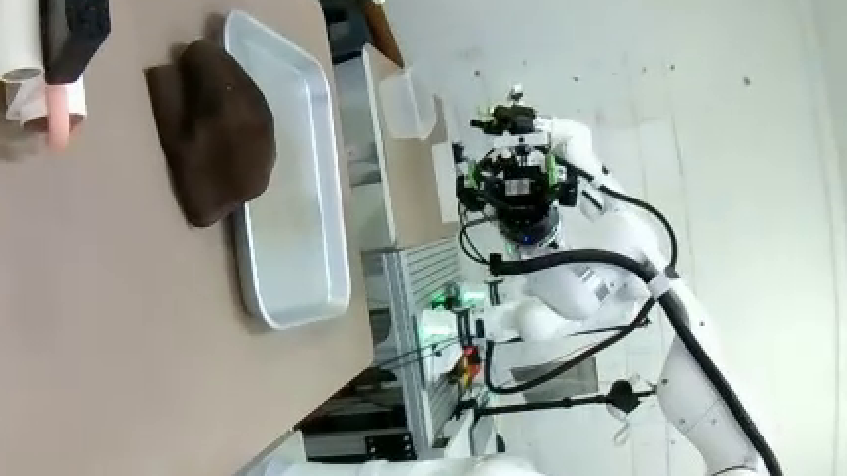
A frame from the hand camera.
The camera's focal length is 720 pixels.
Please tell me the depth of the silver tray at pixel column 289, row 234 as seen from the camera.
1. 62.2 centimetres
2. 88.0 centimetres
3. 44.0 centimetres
2
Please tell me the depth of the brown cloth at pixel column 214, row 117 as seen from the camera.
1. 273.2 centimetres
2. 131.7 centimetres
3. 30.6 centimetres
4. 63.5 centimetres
4
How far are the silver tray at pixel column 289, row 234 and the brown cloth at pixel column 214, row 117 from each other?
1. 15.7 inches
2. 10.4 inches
2
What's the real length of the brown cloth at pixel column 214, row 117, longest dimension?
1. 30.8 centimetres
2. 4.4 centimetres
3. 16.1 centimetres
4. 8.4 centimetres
3
